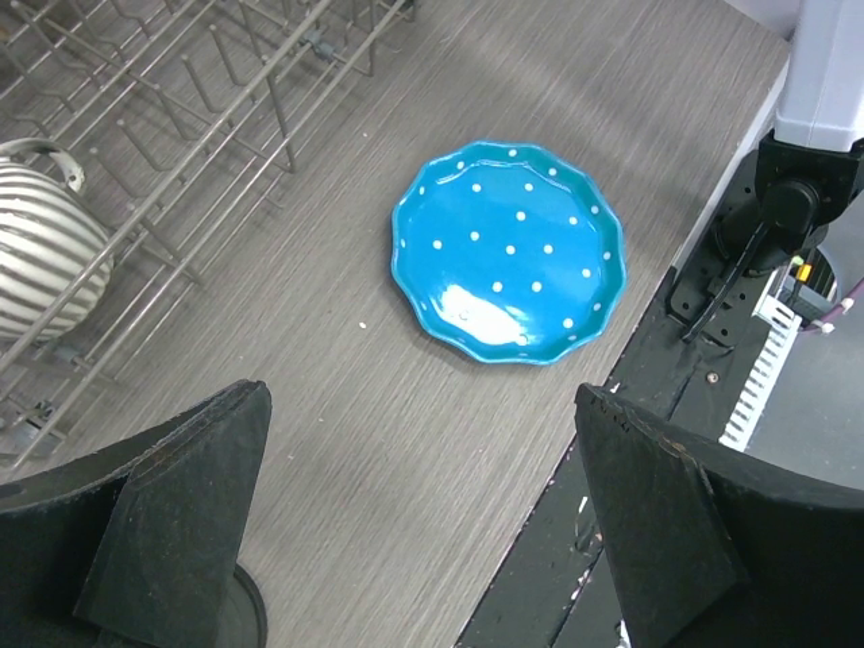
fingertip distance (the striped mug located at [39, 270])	25.2 cm
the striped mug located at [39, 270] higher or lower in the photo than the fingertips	higher
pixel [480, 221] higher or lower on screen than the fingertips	higher
